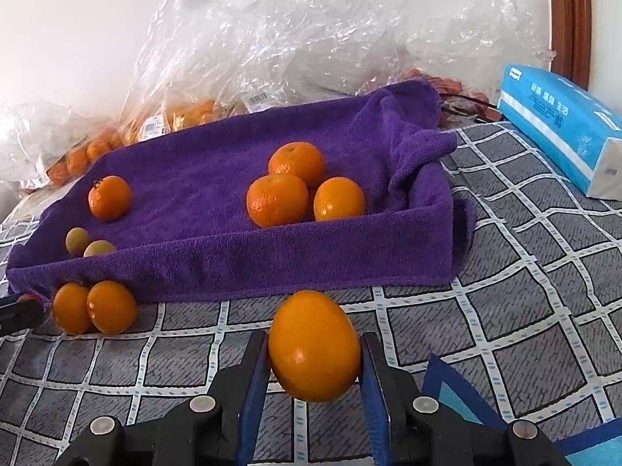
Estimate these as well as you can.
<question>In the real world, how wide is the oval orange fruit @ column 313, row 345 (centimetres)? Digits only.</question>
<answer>3.0</answer>
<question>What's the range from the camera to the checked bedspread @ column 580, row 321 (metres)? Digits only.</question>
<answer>0.125</answer>
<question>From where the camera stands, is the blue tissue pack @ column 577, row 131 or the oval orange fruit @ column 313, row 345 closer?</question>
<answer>oval orange fruit</answer>
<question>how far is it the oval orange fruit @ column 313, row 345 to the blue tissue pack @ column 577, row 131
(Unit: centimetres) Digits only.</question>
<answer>24.5</answer>
